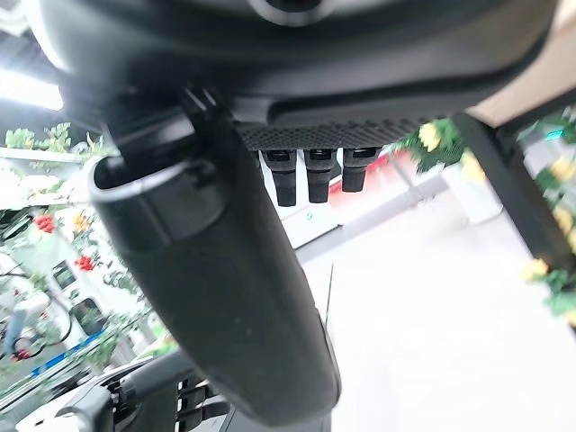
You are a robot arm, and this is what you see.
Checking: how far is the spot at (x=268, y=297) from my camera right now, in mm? around 69 millimeters
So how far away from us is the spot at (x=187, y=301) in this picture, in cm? around 6.5 centimeters
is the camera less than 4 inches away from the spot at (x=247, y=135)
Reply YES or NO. YES
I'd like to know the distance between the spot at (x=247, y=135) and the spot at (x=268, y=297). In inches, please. around 1.7 inches
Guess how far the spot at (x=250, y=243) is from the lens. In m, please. around 0.064 meters
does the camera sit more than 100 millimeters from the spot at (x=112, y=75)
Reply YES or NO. NO
